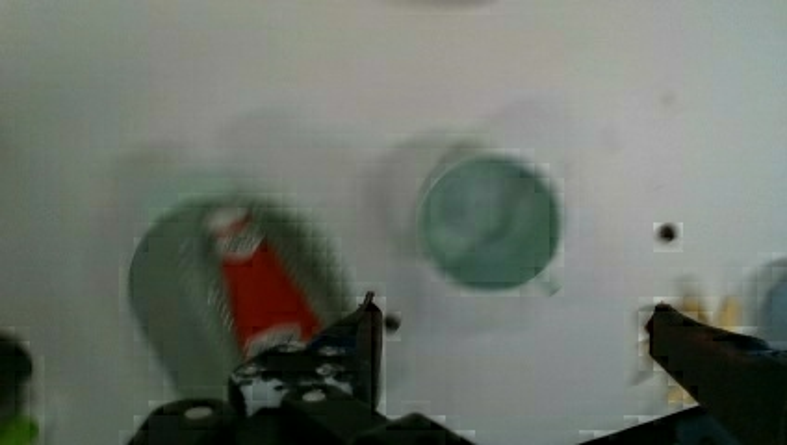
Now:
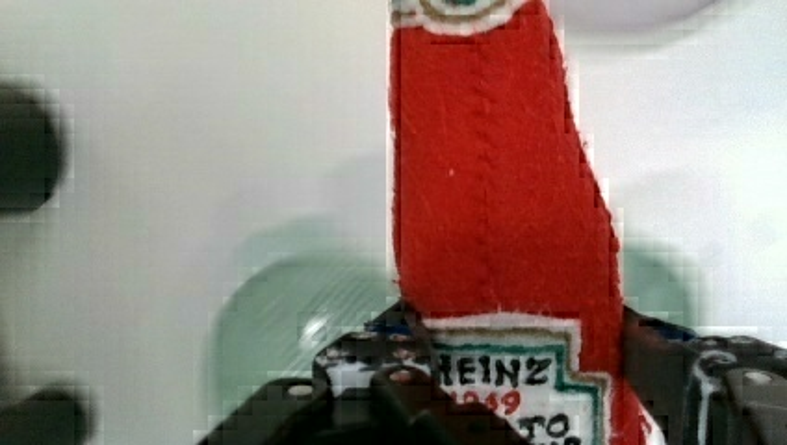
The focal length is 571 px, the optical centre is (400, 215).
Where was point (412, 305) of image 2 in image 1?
on the gripper
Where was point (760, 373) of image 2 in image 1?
on the gripper
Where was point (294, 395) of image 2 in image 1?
on the gripper
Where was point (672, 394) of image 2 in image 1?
on the gripper
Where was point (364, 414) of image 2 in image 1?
on the gripper
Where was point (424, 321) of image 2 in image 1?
on the gripper
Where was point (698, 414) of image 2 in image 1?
on the gripper
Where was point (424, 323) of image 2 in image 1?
on the gripper
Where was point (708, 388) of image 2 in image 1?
on the gripper
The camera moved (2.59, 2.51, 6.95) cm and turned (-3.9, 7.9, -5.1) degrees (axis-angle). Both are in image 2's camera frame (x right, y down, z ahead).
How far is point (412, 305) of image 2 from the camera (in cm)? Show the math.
Same point in image 1: it moves with the camera, so can't triangulate
Estimated depth ~ 14.7 cm
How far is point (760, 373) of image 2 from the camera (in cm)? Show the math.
Same point in image 1: it moves with the camera, so can't triangulate
Estimated depth ~ 11.1 cm
